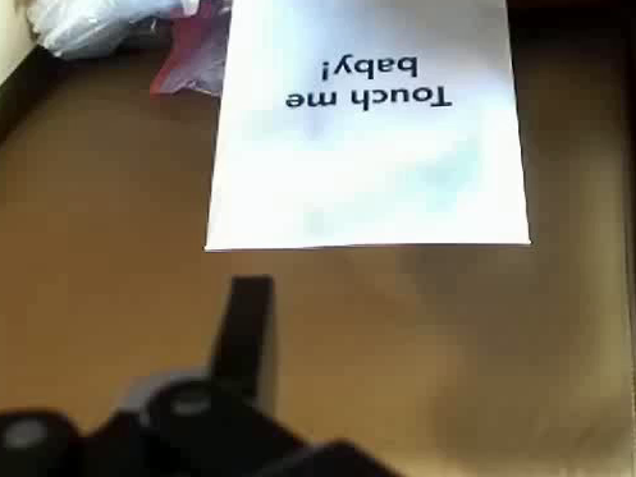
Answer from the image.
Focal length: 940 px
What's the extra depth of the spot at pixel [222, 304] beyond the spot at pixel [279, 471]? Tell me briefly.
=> Depth difference is 57.1 cm.
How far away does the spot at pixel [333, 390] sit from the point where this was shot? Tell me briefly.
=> Roughly 61.7 cm from the viewpoint.
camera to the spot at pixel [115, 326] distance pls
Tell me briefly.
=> Roughly 68.6 cm.
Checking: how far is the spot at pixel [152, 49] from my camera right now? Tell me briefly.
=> That's 89.3 cm.
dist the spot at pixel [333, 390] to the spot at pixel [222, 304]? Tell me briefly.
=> It's about 10.7 cm.
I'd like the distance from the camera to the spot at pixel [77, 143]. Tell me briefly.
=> I'd estimate 82.0 cm.
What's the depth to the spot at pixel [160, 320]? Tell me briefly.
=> It's about 67.7 cm away.
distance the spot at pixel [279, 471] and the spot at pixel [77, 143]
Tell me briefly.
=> It's about 75.8 cm.
